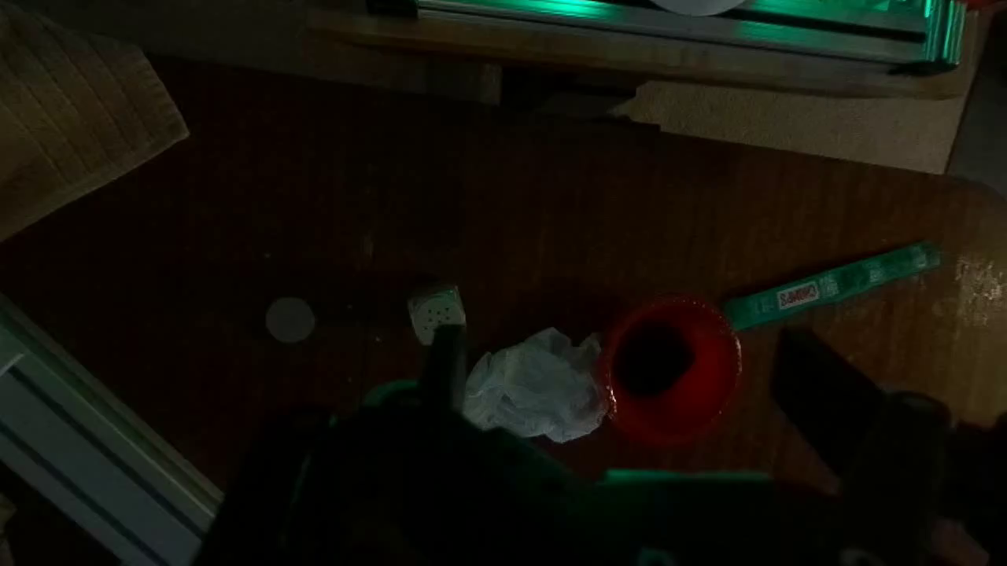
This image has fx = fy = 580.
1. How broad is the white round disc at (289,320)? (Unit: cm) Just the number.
4.1
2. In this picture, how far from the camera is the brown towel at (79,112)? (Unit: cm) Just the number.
48.2
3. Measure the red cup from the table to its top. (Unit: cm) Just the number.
4.4
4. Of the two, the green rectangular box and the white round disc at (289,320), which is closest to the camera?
white round disc
